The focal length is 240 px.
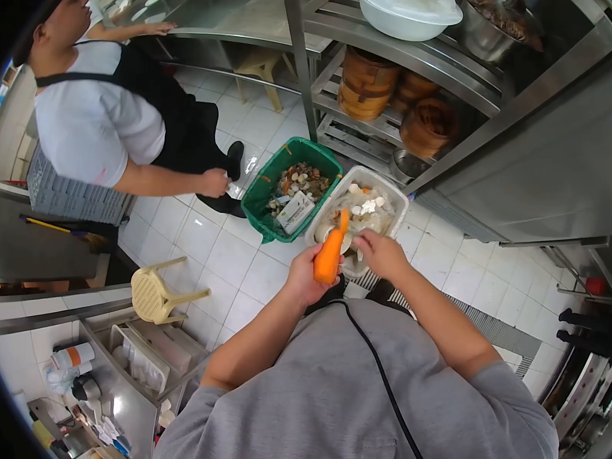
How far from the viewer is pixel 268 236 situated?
0.97 metres

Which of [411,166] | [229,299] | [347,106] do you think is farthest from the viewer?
[229,299]

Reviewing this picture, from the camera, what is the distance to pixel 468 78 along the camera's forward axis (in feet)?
0.97

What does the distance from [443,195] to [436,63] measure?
0.72 meters

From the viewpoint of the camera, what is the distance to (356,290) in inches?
54.56

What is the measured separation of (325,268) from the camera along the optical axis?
1.506 ft

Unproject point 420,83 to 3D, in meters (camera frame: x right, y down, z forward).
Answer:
(0.293, -0.389, 0.482)

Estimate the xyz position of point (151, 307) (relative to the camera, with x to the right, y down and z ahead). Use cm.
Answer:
(-88.3, 43.6, 106.6)

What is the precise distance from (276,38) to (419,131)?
606 mm

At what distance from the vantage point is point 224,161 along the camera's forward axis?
1.51 meters

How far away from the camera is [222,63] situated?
3.547 feet

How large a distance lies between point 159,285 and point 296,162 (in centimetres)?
98.1

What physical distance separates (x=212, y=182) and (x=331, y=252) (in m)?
0.48

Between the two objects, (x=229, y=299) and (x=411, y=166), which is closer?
(x=411, y=166)

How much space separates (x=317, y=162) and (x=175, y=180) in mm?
694

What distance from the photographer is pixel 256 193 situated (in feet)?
3.26

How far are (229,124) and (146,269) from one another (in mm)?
1179

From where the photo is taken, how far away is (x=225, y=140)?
1.58 metres

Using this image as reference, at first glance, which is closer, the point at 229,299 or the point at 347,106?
the point at 347,106

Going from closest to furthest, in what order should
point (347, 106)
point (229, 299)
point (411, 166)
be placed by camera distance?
point (347, 106) < point (411, 166) < point (229, 299)

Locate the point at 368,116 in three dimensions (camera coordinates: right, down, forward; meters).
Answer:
(0.177, -0.330, 0.615)

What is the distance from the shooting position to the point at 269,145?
1556 millimetres

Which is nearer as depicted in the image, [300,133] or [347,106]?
[347,106]
